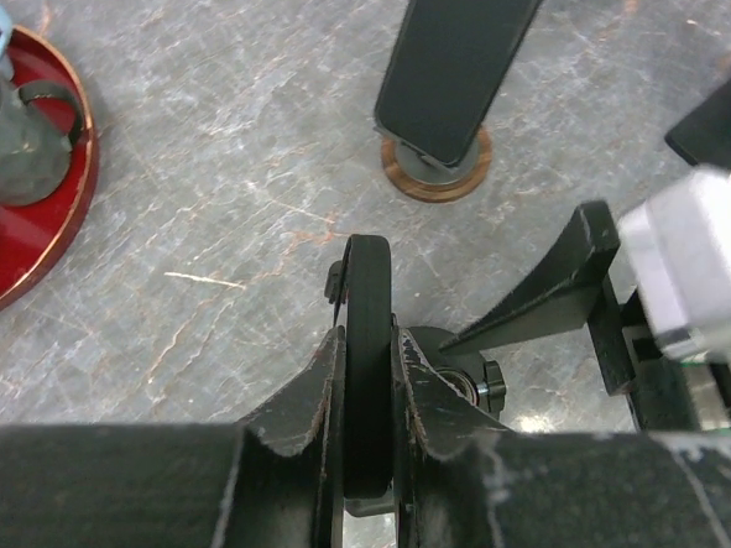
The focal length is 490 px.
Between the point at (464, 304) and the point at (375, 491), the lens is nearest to the point at (375, 491).
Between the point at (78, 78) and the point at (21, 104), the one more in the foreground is the point at (21, 104).
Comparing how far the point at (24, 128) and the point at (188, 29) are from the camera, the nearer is the point at (24, 128).
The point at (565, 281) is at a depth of 19.2 cm.
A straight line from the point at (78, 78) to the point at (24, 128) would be 8.3 cm long.
